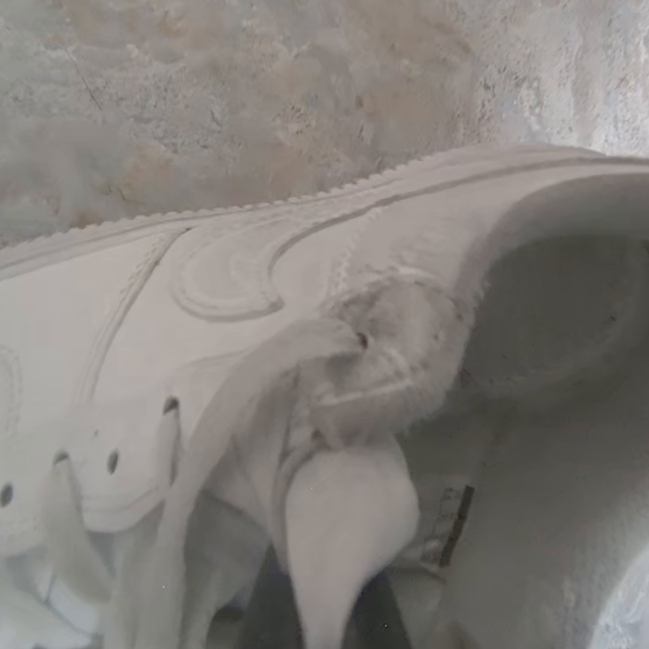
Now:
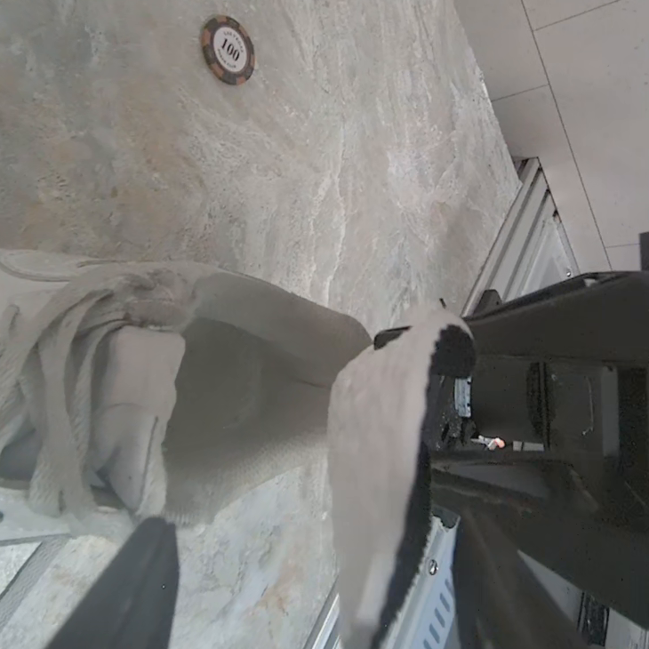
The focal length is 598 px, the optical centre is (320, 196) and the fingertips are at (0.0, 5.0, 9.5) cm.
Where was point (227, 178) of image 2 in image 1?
[500, 29]
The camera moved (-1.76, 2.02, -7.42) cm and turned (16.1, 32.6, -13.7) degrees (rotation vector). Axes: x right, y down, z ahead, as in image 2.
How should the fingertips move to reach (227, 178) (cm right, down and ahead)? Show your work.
Match in image 1: (500, 29)
Lens distortion: small
Without the rotation = (500, 29) rotated by (-16.1, -32.6, 13.7) degrees = (164, 209)
Shift in x = 164 - 227 = -63 px
Pixels from centre = 164 - 320 = -156 px
Depth = (focal length · move right - pixels from centre · move ahead) / shift = (598 · (-1.76) - (-156) · (-7.42)) / (-63) = (-1052.48 - 1157.52) / (-63) = -2210 / (-63) = 35.1 cm
Right of the camera = (x - centre x) · depth / focal length = (227 - 320) · 35.1 / 598 = -5.5 cm
Down from the camera = (y - centre y) · depth / focal length = (178 - 196) · 35.1 / 598 = -1.1 cm
Offset = (right, down, depth) - fingertips = (-5.5, -1.1, 35.1) - (0.0, 5.0, 9.5) = (-5.5, -6.1, 25.6) cm
Would closing now pinch that exact spot? no
